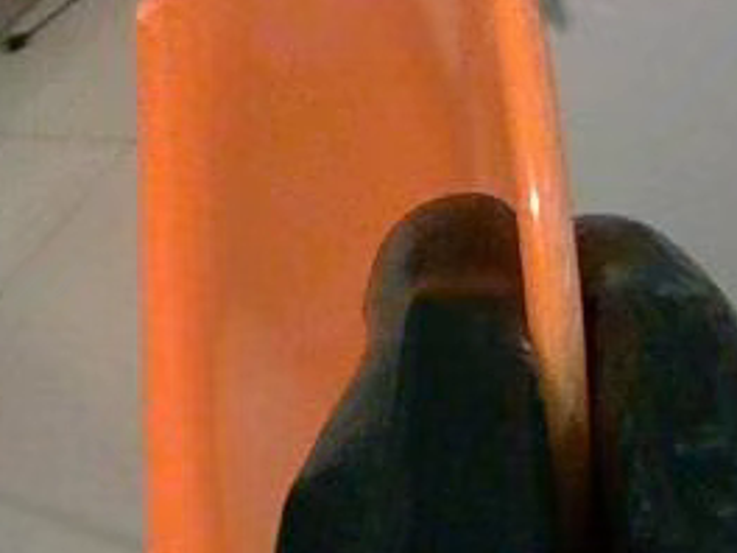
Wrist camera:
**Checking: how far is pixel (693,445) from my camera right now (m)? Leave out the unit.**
0.064

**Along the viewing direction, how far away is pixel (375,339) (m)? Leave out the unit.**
0.076

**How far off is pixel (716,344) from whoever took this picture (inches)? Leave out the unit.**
2.7

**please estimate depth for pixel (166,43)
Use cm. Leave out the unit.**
24.1

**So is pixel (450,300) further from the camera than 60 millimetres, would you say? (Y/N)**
Y

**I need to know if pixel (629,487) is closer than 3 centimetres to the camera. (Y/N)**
N

